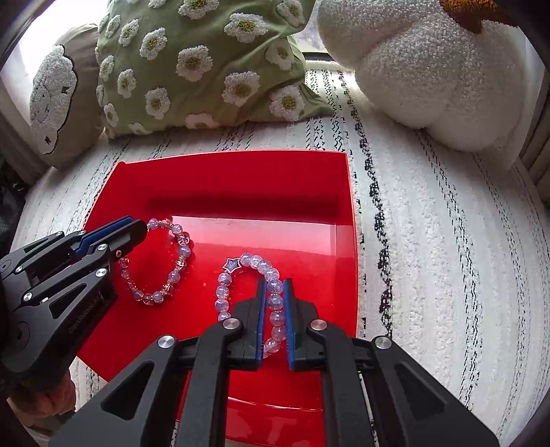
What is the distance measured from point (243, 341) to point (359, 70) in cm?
28.4

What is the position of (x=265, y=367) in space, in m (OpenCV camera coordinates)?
(-0.005, 0.094, 0.120)

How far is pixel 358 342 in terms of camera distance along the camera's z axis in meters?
0.069

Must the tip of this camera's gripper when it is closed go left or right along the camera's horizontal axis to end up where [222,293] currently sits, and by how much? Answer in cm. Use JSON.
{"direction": "left", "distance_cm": 3.7}

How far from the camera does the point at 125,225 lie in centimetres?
13.7

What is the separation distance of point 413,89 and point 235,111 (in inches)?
7.95

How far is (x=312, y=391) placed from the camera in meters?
0.109

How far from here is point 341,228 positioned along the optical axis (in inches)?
5.60

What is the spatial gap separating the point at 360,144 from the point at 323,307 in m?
0.174

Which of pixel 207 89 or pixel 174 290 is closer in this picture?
pixel 174 290

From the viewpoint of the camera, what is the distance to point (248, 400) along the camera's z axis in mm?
110

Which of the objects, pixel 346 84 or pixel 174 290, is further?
pixel 346 84

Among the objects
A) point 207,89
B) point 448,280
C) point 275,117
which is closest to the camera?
point 448,280

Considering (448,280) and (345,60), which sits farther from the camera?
(345,60)

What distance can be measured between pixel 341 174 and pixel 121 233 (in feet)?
0.530

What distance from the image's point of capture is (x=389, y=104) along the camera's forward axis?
192 mm

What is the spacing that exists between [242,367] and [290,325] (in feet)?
0.084

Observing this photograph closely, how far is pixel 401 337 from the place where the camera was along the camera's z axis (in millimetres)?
118

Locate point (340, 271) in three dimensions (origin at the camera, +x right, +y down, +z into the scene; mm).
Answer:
(46, 30, 138)

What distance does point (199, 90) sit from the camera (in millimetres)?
195

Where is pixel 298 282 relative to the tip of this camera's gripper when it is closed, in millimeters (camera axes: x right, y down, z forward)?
(17, 2, 17)

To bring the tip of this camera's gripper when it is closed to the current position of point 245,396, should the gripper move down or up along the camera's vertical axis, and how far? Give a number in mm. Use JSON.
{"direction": "down", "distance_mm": 79}

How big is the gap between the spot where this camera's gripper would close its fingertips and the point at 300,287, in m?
0.024

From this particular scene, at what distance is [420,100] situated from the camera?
15.4 centimetres

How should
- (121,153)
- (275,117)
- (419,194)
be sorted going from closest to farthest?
(419,194) < (275,117) < (121,153)

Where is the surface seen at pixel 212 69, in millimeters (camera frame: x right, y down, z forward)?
(-67, -175, 177)

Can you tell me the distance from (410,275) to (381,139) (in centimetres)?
16.0
